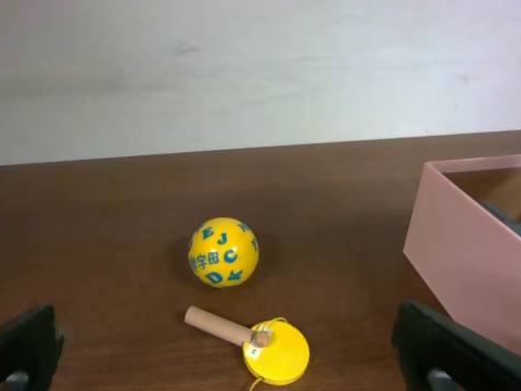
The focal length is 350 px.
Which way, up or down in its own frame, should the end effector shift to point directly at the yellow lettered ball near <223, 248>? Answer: down
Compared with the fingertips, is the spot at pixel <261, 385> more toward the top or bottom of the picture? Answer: bottom
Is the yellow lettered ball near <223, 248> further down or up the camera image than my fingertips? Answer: up
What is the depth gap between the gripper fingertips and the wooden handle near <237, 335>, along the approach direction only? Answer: 128 millimeters
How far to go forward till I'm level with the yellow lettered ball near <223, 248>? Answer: 181 millimeters
